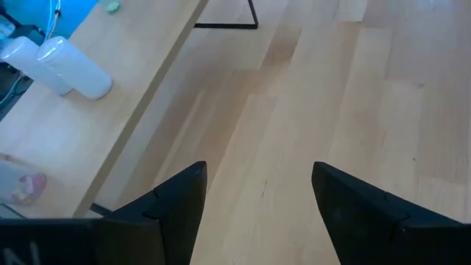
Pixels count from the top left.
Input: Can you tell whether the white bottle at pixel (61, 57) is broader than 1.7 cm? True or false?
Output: True
